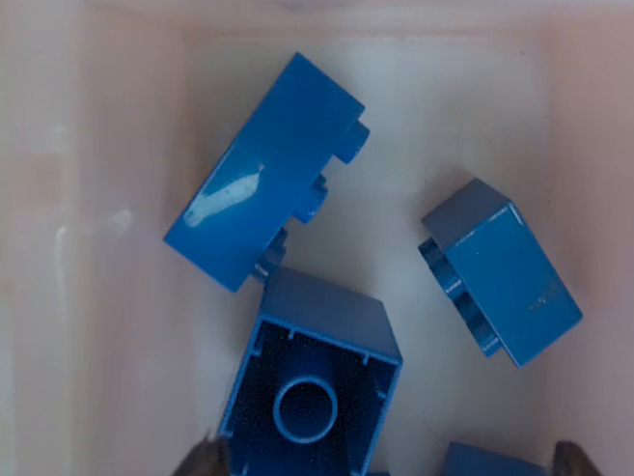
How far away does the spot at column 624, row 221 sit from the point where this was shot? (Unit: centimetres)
14.1 centimetres
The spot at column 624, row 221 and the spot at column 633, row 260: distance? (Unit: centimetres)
0.8 centimetres
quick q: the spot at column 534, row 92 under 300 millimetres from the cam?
yes
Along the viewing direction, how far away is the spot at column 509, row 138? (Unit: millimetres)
172 millimetres
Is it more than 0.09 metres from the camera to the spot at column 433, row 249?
yes
